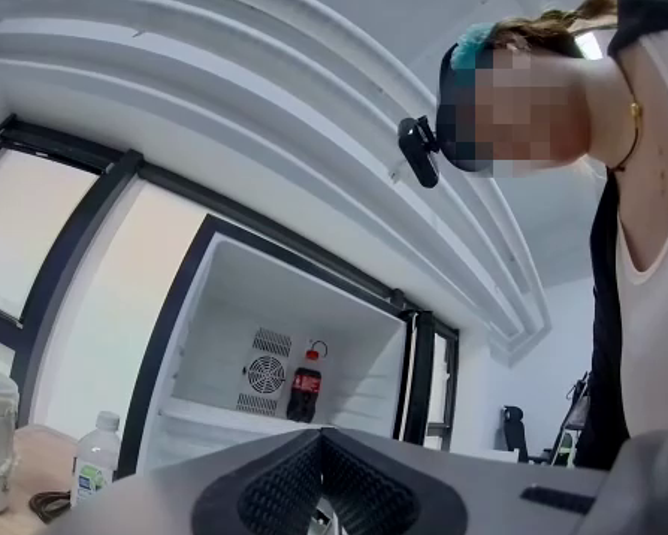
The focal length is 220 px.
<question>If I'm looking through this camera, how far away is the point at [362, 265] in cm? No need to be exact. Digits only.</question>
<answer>134</answer>
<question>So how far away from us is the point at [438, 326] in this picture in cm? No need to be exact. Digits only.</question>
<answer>174</answer>
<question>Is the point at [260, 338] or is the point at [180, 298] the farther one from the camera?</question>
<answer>point at [260, 338]</answer>
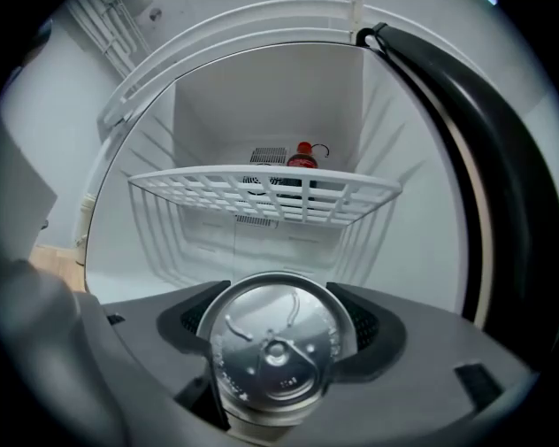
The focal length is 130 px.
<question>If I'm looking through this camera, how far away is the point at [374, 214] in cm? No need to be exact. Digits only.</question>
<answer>11</answer>
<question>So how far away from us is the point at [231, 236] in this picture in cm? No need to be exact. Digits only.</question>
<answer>28</answer>
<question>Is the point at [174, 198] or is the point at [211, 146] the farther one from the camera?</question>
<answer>point at [211, 146]</answer>
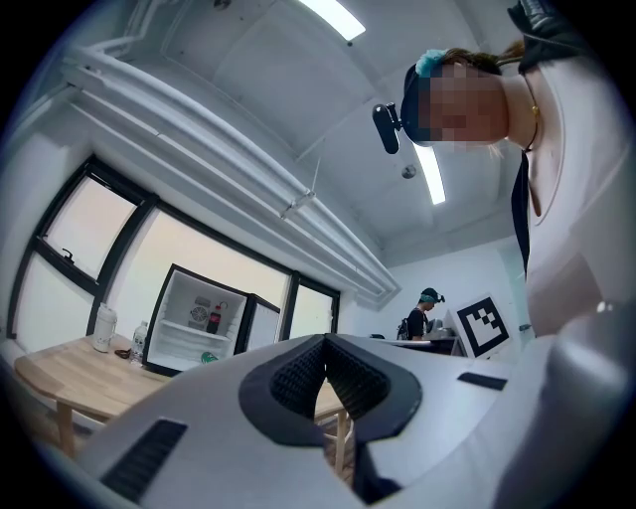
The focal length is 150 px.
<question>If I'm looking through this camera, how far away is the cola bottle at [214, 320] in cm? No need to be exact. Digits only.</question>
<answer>68</answer>
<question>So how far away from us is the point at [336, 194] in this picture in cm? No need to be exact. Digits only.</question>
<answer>234</answer>
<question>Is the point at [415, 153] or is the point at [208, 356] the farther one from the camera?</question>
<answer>point at [415, 153]</answer>
